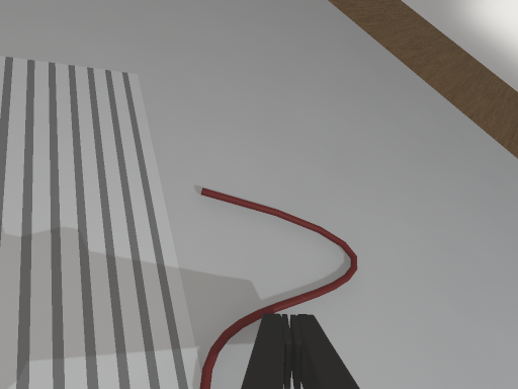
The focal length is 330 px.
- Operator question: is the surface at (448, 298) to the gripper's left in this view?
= no
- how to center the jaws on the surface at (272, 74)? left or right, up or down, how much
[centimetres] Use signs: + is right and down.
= [-0.3, -13.9]
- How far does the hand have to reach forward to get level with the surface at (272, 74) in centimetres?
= 14.4
